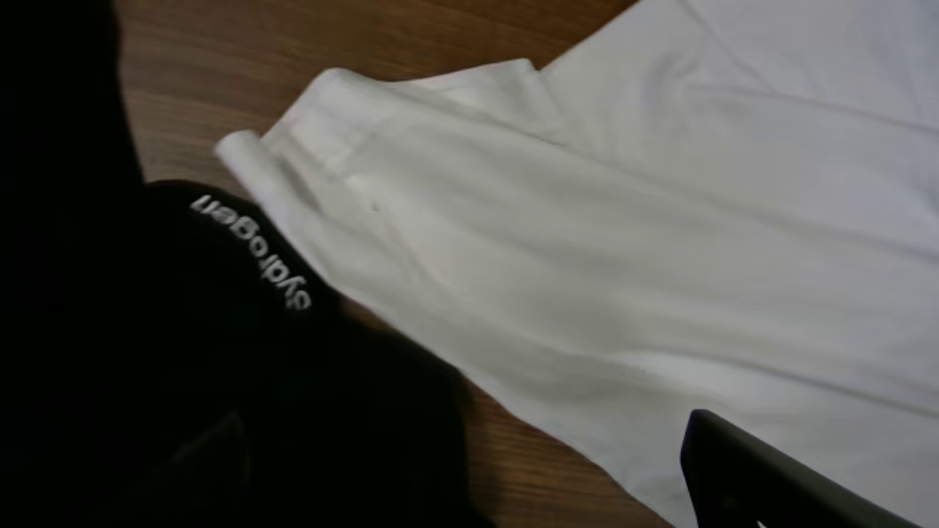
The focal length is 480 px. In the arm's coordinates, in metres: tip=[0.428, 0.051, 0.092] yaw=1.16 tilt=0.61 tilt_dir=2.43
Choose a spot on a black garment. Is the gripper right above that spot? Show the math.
Black garment: at (178, 327)
Going straight down, the gripper lands at: (417, 379)
Error right in the picture ≈ -0.088 m
Error up in the picture ≈ 0.019 m
Picture right, in the arm's axes = (cos(yaw), sin(yaw)) = (cos(1.16), sin(1.16)) = (0.399, 0.917)
Picture up, in the arm's axes = (-sin(yaw), cos(yaw)) = (-0.917, 0.399)
Move = error right × picture right + error up × picture up = -0.088 × (0.399, 0.917) + 0.019 × (-0.917, 0.399) = (-0.053, -0.073) m
Target = tip + move = (0.428, 0.051) + (-0.053, -0.073) = (0.375, -0.022) m
Length of the move = √((-0.053)² + (-0.073)²) = 0.090 m
Lined up (within 0.02 m)? 0.090 ≥ 0.02, so no
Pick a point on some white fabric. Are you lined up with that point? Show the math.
White fabric: at (631, 222)
Going straight down, the gripper lands at: (417, 379)
Error right in the picture ≈ 0.101 m
Error up in the picture ≈ 0.071 m
Picture right, in the arm's axes = (cos(yaw), sin(yaw)) = (cos(1.16), sin(1.16)) = (0.399, 0.917)
Picture up, in the arm's axes = (-sin(yaw), cos(yaw)) = (-0.917, 0.399)
Move = error right × picture right + error up × picture up = 0.101 × (0.399, 0.917) + 0.071 × (-0.917, 0.399) = (-0.025, 0.121) m
Target = tip + move = (0.428, 0.051) + (-0.025, 0.121) = (0.403, 0.172) m
Length of the move = √((-0.025)² + 0.121²) = 0.124 m
Lined up (within 0.02 m)? 0.124 ≥ 0.02, so no
